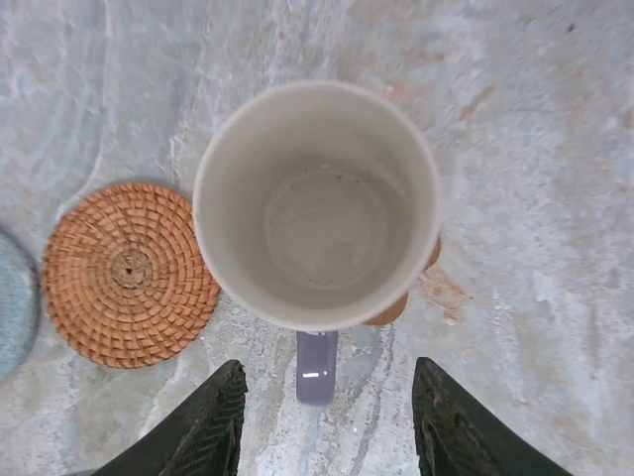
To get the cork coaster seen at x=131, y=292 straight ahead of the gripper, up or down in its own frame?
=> Down
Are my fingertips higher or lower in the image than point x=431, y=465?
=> Higher
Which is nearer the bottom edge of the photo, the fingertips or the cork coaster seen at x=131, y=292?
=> The fingertips
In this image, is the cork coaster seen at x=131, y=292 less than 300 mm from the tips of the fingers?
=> Yes
